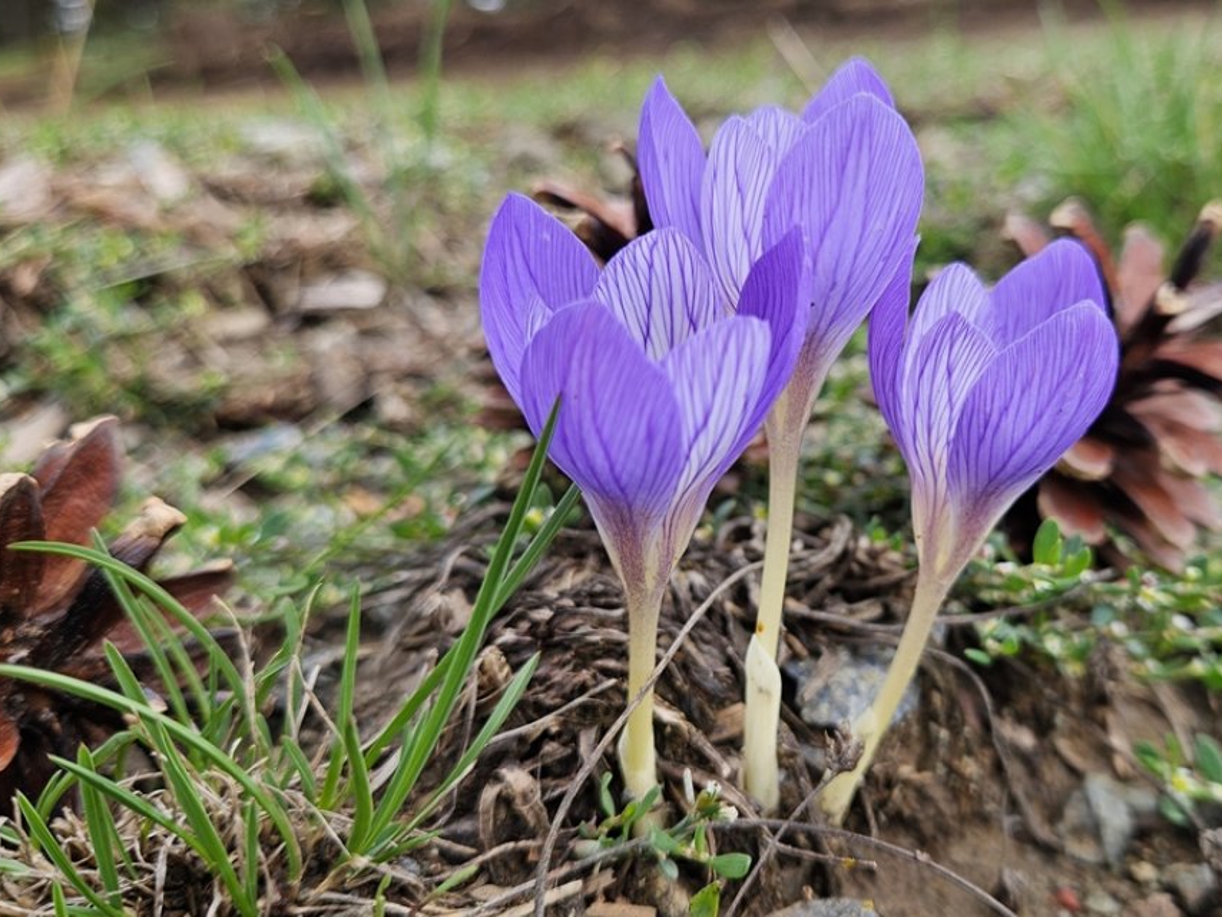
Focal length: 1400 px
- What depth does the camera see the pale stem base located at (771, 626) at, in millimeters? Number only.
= 193
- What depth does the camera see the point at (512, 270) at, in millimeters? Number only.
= 167
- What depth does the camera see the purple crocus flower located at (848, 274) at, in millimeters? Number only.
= 178
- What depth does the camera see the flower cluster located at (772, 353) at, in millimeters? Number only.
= 162
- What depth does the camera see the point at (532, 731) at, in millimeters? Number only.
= 208
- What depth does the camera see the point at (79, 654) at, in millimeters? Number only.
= 217
